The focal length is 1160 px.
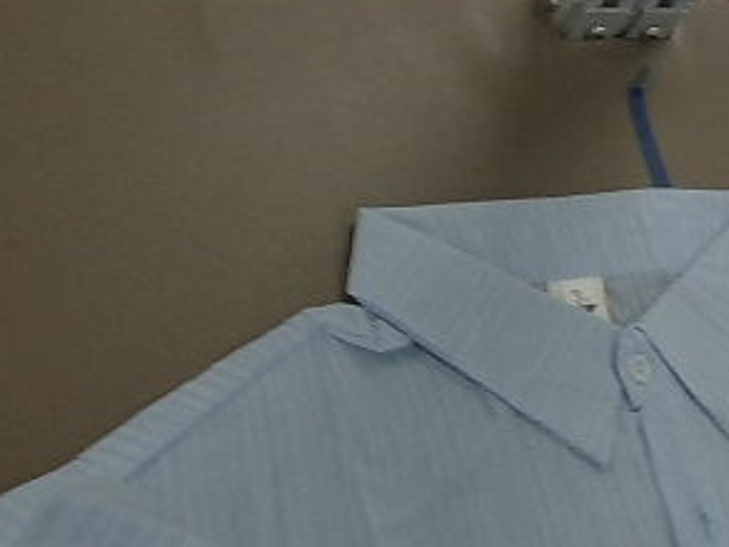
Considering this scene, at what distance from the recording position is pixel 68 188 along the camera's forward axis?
43.2 centimetres

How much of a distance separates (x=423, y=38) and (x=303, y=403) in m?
0.185

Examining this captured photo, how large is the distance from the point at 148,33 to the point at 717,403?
0.276 m

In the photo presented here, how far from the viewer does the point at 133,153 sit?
17.58 inches

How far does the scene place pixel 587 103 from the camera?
530 millimetres

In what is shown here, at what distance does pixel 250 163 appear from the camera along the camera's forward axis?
0.461 metres

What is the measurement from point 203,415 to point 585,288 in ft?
0.556

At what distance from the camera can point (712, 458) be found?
0.462 m

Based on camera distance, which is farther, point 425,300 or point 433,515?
point 425,300

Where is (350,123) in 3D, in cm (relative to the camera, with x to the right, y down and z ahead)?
(-0.6, -6.2, 48.4)

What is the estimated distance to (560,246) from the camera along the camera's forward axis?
0.488m

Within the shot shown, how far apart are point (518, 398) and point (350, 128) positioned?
0.430 ft

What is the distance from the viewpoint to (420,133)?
1.615ft

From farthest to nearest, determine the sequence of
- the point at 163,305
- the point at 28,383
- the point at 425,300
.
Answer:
the point at 425,300
the point at 163,305
the point at 28,383

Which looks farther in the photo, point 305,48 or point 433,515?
point 305,48

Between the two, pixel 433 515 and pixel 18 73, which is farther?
pixel 18 73

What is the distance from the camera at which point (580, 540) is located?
1.405 feet

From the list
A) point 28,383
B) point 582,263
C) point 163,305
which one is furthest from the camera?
point 582,263

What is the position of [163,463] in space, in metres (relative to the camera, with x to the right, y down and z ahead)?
(-0.065, 0.062, 0.395)

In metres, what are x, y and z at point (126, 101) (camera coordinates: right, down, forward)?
(-0.090, -0.066, 0.456)

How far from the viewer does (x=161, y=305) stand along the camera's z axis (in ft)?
1.383

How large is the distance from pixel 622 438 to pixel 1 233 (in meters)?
0.242

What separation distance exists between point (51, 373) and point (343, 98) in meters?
0.167
